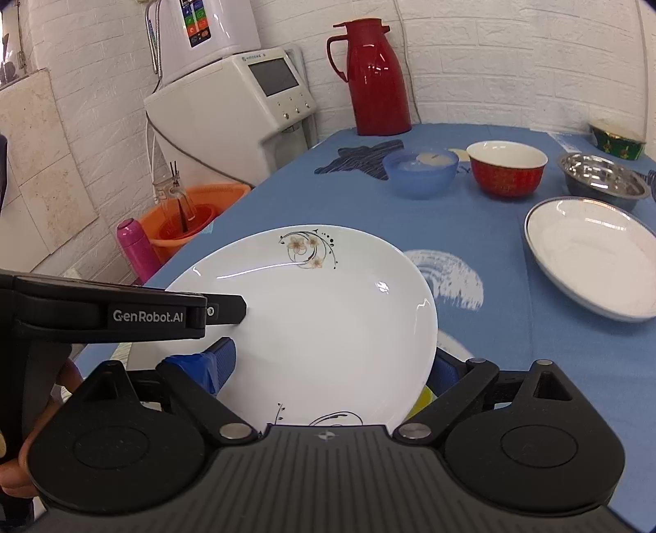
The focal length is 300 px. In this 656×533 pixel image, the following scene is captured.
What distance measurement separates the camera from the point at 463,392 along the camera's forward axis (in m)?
0.070

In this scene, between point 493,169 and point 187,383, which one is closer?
point 187,383

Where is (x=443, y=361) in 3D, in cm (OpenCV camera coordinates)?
(4.3, 3.5, 10.5)

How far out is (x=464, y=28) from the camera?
506mm

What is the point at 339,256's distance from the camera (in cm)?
18.5

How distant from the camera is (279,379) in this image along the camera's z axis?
14.5 cm

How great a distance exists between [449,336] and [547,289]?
0.103m

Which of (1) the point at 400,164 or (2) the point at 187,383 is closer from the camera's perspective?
(2) the point at 187,383

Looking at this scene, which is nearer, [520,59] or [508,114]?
[520,59]

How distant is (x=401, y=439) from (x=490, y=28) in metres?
0.817

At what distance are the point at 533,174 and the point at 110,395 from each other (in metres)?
0.397

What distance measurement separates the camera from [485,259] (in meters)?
0.259

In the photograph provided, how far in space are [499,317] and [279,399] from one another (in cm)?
17.1

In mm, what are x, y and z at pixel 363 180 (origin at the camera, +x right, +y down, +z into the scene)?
(55, -133, 455)

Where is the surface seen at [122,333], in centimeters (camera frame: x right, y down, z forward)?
(-7.1, 2.3, 8.7)

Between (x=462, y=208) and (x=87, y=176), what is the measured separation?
962 mm

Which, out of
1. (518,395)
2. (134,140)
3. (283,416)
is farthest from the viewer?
(134,140)

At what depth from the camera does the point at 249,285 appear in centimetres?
18.5

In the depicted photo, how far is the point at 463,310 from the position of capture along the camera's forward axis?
8.68 inches

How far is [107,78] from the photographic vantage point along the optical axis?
638 mm

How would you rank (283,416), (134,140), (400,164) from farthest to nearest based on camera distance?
(134,140) > (400,164) > (283,416)

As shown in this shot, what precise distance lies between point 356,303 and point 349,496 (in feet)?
0.413

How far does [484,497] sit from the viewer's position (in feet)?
0.115
